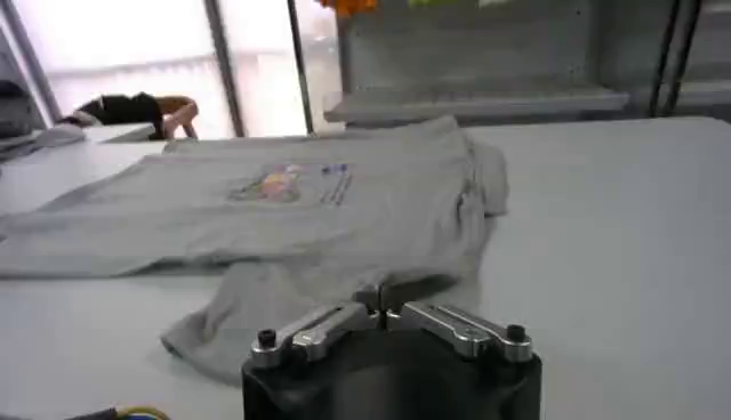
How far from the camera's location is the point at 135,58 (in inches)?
78.45

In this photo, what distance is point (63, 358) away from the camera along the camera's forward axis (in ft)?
0.795

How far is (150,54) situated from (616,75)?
212.7 centimetres

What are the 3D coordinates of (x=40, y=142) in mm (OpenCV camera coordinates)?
(-787, -180, 894)

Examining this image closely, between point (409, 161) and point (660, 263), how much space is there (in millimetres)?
314

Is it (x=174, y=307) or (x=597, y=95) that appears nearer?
(x=174, y=307)

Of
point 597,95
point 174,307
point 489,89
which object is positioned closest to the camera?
point 174,307

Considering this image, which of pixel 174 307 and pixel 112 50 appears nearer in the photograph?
pixel 174 307

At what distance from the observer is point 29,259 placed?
358 millimetres

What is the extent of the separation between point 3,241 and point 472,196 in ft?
1.622

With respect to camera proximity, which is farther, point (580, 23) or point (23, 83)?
point (23, 83)

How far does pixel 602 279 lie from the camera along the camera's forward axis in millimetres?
264

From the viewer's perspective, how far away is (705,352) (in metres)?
0.201

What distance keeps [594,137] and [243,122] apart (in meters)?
1.799

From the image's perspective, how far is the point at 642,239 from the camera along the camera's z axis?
0.998ft

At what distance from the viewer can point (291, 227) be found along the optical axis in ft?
1.235

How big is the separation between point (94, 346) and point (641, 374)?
330 mm

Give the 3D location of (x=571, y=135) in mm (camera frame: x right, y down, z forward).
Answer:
(308, -125, 573)

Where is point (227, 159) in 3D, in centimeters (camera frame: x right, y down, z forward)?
(-23.3, -9.5, 61.8)

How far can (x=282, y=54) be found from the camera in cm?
179.2

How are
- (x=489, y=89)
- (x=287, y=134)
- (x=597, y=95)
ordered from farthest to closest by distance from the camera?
(x=287, y=134) > (x=489, y=89) > (x=597, y=95)

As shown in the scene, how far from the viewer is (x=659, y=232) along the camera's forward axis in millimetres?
310

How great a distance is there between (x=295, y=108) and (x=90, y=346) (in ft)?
5.802
